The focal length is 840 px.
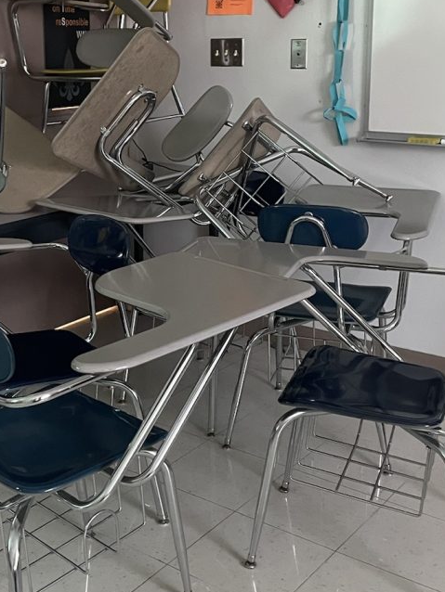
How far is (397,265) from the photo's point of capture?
2.18 metres

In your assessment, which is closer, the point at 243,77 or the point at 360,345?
the point at 360,345

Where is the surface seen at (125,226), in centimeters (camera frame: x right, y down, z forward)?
(-31, -22, 266)

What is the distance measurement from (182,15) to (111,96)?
1.21 meters

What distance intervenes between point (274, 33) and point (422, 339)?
4.58ft

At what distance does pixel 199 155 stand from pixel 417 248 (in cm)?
93

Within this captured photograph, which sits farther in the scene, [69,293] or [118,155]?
[69,293]

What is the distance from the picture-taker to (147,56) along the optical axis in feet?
8.83

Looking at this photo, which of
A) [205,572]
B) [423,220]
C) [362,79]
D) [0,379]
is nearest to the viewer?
[0,379]

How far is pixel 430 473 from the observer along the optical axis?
2.66 m

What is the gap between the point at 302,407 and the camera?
6.97ft

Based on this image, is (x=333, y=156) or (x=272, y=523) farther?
(x=333, y=156)

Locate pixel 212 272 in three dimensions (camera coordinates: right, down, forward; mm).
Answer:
(-25, -58, 2030)

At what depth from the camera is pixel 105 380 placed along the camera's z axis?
6.91 ft

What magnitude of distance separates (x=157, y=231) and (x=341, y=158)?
1044mm

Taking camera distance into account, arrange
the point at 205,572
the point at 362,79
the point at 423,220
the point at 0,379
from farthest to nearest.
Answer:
the point at 362,79, the point at 423,220, the point at 205,572, the point at 0,379

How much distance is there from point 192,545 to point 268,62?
206 centimetres

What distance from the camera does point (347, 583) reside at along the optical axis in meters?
2.24

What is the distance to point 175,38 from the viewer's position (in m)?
3.79

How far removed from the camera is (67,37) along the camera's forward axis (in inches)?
142

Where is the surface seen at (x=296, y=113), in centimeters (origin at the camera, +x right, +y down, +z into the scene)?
(31, -77, 353)

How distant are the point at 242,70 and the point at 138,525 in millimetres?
2031

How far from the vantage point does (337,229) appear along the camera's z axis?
2796 mm
